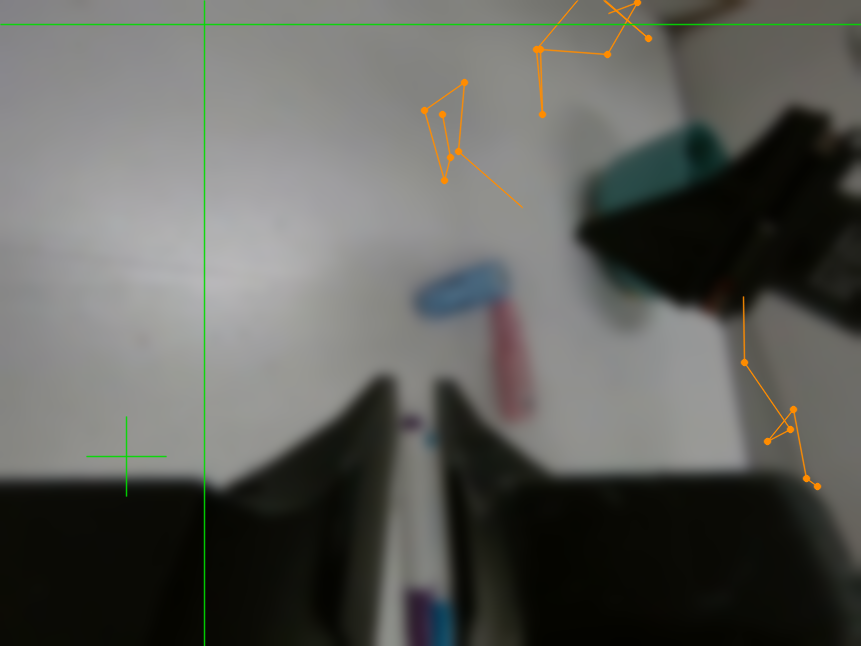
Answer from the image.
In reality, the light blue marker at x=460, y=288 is 2.3 cm wide.
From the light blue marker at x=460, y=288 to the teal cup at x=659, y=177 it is 21.4 cm.
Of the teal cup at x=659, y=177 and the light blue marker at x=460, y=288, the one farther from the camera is the teal cup.
